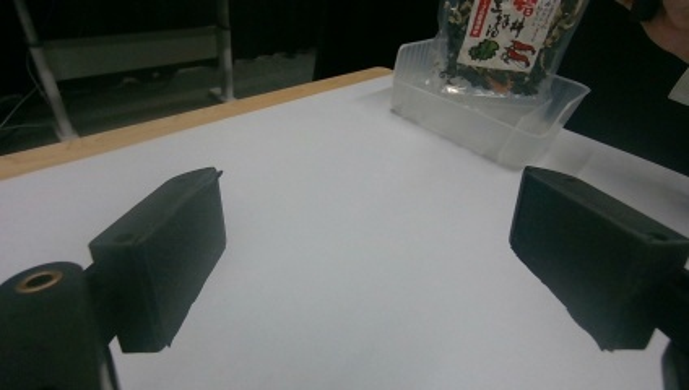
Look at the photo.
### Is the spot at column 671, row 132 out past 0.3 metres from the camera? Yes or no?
yes

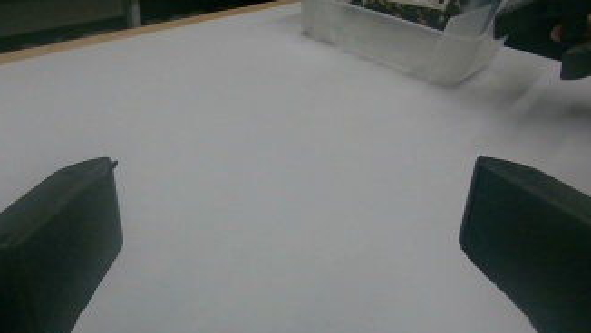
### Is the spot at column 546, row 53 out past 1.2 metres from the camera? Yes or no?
no

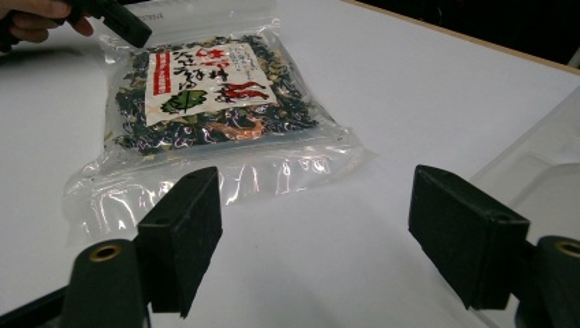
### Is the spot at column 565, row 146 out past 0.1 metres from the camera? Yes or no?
yes

